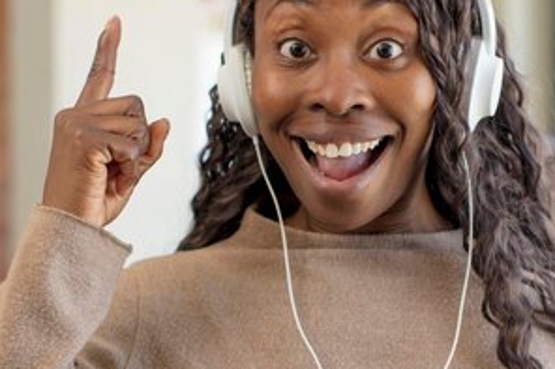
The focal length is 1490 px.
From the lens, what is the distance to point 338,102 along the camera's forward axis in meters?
1.20

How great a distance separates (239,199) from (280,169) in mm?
56

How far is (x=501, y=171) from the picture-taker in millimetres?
1378

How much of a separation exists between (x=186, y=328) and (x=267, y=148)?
194 mm

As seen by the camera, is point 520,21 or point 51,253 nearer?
point 51,253

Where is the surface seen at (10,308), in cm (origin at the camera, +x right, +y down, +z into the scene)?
(-20, 9, 112)

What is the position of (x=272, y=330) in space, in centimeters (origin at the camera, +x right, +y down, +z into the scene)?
(0, 12, 126)

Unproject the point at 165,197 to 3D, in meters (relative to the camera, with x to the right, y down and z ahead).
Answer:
(-0.22, 0.03, 2.94)

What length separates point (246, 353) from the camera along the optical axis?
4.09 ft

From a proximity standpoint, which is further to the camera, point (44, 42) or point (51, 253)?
point (44, 42)

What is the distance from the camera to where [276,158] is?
50.4 inches

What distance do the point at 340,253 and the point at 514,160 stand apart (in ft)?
0.70

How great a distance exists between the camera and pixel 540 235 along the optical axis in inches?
54.8

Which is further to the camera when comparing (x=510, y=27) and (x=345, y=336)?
(x=510, y=27)

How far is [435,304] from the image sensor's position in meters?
1.30

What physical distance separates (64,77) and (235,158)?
1.49m

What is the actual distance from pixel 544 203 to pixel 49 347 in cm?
53

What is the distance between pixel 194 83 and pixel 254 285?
1.75m

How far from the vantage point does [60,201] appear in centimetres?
116

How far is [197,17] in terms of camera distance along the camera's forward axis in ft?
9.92

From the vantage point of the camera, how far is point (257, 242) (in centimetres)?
134
